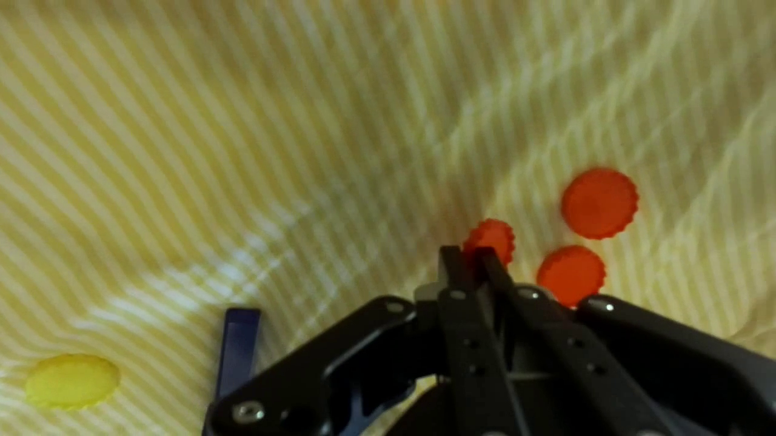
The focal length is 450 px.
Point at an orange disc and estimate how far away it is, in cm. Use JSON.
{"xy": [494, 235], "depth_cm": 16.6}
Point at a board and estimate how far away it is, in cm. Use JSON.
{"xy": [239, 346], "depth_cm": 19.5}
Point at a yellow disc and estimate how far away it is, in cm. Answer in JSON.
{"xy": [73, 382], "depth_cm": 18.6}
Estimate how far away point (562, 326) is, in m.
0.10
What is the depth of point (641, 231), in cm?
20.5
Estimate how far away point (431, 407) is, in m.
0.09
